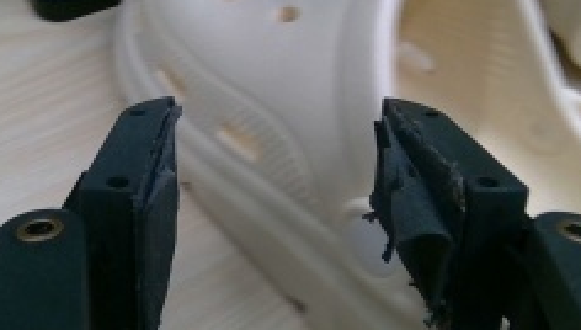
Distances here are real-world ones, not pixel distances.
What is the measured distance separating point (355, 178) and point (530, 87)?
0.107 meters

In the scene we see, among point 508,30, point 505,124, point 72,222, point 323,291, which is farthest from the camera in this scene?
point 505,124

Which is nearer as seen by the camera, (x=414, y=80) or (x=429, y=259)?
(x=429, y=259)

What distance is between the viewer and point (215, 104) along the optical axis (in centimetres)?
17.5

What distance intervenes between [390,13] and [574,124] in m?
0.103

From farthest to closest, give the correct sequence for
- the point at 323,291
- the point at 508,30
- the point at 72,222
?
the point at 508,30 → the point at 323,291 → the point at 72,222

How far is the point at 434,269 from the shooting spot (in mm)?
83

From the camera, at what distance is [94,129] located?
211 mm

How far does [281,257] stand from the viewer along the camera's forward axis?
0.578 ft

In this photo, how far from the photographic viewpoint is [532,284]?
0.241 ft

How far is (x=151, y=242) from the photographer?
0.250ft

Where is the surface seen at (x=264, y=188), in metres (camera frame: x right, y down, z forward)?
(-0.009, 0.007, 0.170)

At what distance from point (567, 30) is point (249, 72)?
180 mm

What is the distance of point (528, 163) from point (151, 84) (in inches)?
5.91

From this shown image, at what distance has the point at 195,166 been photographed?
187mm

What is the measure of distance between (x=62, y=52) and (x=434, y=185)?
198 millimetres

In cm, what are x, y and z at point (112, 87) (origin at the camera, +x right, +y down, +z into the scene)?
(-7.8, -3.4, 22.5)

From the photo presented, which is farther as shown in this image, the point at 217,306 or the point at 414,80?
the point at 414,80

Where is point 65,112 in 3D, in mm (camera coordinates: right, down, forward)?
(-94, -22, 212)

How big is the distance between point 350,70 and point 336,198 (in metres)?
0.034

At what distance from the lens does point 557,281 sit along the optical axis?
6.7 centimetres

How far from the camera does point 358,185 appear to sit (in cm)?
13.7
